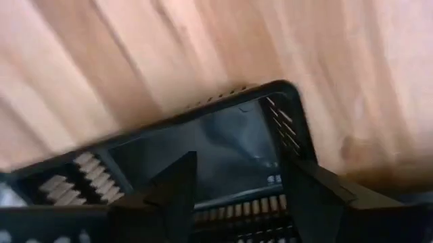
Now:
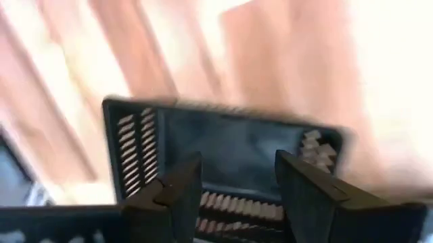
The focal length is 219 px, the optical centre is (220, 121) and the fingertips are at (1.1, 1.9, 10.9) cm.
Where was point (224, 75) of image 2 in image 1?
[185, 29]
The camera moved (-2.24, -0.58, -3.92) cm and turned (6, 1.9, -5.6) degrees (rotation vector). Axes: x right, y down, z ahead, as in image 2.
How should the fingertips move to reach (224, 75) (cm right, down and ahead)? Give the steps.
Same point in image 1: (185, 29)
Lens distortion: small
Without the rotation = (185, 29) rotated by (-6, -1.9, 5.6) degrees = (187, 51)
Disparity in x = 187 - 224 = -37 px
Pixels from centre = 187 - 220 = -33 px
Depth = (focal length · move right - pixels from centre · move ahead) / disparity = (219 · (-2.24) - (-33) · (-3.92)) / (-37) = (-490.56 - 129.36) / (-37) = -619.92 / (-37) = 16.8 cm
Right of the camera = (x - centre x) · depth / focal length = (224 - 220) · 16.8 / 219 = 0.3 cm
Down from the camera = (y - centre y) · depth / focal length = (75 - 121) · 16.8 / 219 = -3.5 cm
Offset = (right, down, depth) - fingertips = (0.3, -3.5, 16.8) - (1.1, 1.9, 10.9) = (-0.8, -5.4, 5.9) cm
Would closing now pinch that exact spot? no
